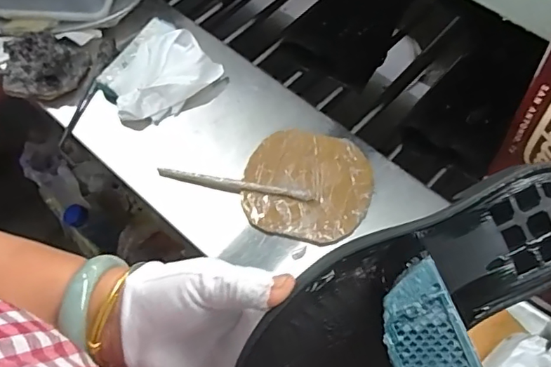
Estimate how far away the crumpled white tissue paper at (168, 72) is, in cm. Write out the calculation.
Edge pixels: (118, 116), (198, 41)
Actual size ≈ 15.0 cm
Size in pixels = sqrt((198 - 118)^2 + (116 - 41)^2) = 110 px
Focal length ≈ 520 px
Depth = focal length * actual size / size in pixels = 520 * 15.0 / 110 = 70.9 cm
